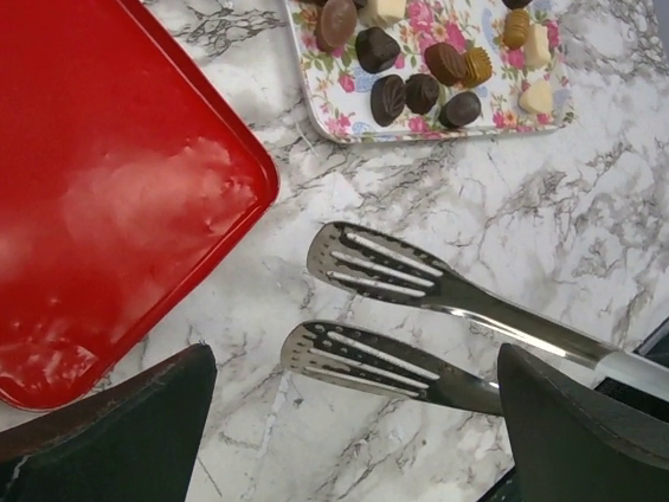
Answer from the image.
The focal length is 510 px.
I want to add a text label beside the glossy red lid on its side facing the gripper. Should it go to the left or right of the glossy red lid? right
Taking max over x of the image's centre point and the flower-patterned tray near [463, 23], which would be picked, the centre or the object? the object
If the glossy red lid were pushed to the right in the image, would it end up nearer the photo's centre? yes
